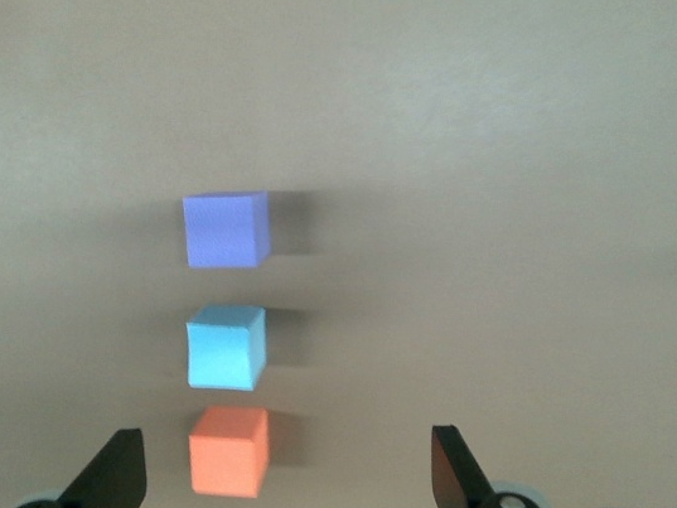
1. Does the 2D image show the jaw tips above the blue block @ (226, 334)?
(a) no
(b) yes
(a) no
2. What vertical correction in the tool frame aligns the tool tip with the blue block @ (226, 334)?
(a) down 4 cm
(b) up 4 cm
(a) down 4 cm
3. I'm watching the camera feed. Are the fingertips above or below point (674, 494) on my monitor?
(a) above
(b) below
(a) above
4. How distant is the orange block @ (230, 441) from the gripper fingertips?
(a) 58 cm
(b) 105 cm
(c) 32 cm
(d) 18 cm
(c) 32 cm
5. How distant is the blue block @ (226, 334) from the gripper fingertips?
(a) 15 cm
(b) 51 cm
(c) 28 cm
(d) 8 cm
(c) 28 cm
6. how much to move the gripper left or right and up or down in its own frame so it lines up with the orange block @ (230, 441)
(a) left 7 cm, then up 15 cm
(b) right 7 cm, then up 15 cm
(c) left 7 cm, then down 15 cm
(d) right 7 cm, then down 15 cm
(c) left 7 cm, then down 15 cm
